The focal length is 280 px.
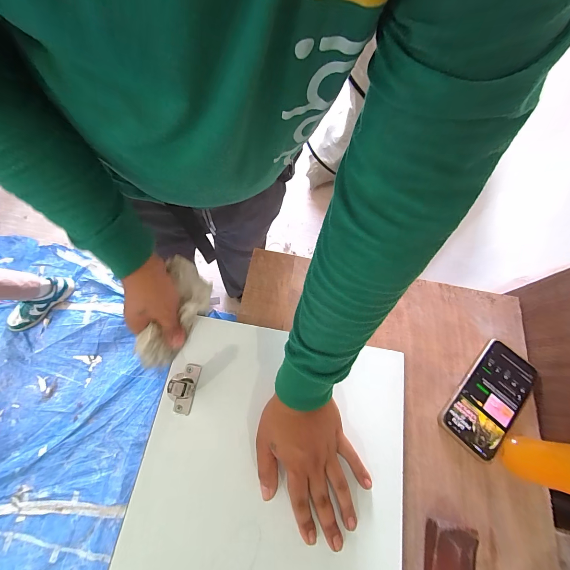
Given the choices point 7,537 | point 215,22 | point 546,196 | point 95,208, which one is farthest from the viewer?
point 7,537

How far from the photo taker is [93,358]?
108.0 centimetres

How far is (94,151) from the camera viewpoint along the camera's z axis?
31.0cm

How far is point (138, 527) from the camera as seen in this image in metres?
0.32

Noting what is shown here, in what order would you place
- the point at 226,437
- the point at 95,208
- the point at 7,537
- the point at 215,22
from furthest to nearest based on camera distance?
1. the point at 7,537
2. the point at 226,437
3. the point at 95,208
4. the point at 215,22

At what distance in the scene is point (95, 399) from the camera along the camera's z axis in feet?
3.44

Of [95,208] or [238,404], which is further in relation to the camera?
[238,404]

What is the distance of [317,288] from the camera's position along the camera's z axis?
0.28 meters

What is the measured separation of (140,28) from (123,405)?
1.19 meters

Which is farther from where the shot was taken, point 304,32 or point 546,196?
point 546,196

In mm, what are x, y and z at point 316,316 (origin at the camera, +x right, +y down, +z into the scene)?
(32, 32, 287)

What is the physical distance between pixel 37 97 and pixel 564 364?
2.272 ft

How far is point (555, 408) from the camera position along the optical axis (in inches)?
15.68

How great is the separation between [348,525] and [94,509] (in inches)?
40.93

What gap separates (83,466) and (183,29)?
1.29 meters

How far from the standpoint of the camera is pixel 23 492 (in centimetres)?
94.1

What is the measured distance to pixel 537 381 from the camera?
0.43m

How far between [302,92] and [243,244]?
1.863 feet

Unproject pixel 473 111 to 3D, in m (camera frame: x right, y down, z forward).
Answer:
(0.110, -0.101, 0.166)

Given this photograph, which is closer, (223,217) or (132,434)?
(223,217)

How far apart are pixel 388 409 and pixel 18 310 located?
4.425 feet

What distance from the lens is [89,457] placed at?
98.5 cm

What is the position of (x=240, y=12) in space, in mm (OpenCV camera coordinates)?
(-23, -141, 147)
